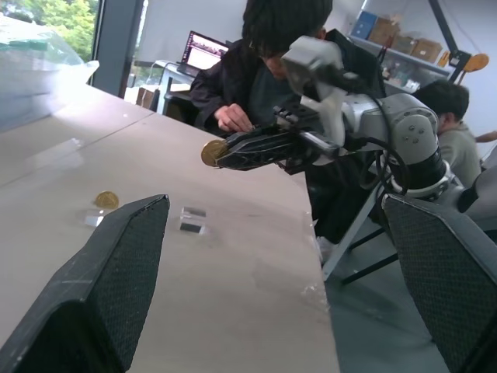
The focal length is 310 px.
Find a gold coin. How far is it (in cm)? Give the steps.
Location: (106, 200)
Edge pixels: (96, 198), (118, 201)
Span in pixels = sqrt((118 - 96)^2 + (201 - 198)^2) = 22 px
Actual span ≈ 2.3 cm
Distance = focal length * actual span / span in pixels = 310 * 2.3 / 22 = 32.4 cm
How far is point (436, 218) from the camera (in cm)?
7.6
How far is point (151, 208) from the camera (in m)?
0.088
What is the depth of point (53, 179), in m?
0.344
